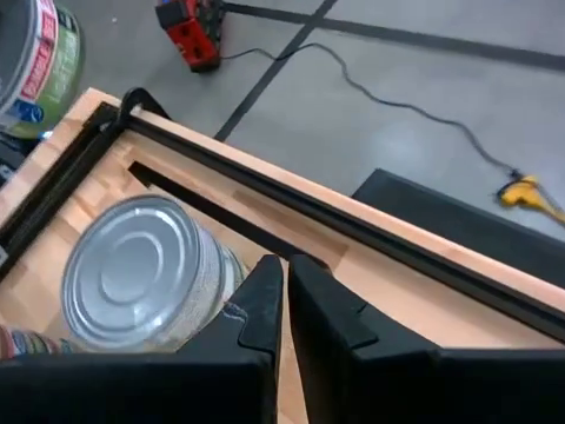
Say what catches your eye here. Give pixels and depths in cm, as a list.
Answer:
- silver tin (141, 277): 19.4 cm

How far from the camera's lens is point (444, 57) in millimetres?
1591

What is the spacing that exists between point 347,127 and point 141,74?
1.42 metres

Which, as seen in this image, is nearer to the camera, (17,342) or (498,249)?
(17,342)

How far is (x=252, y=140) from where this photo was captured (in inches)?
68.17

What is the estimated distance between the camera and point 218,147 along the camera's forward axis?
0.56m

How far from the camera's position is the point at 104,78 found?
7.968 feet

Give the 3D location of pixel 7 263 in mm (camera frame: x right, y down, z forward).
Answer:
(-443, 83, 581)

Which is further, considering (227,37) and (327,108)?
(227,37)

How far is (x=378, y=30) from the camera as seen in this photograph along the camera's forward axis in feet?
5.85

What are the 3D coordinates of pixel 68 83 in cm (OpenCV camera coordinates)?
(-12.5, -7.6, 21.4)

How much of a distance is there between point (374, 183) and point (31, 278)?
2.250 feet

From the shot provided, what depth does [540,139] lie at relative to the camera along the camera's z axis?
1312mm

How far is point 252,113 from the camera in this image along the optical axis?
1.81 metres

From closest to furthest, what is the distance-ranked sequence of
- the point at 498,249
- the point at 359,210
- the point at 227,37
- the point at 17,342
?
1. the point at 17,342
2. the point at 359,210
3. the point at 498,249
4. the point at 227,37

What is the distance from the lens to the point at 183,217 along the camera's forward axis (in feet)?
0.68

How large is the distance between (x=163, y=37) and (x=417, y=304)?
2525mm

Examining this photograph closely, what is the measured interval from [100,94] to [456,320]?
715mm
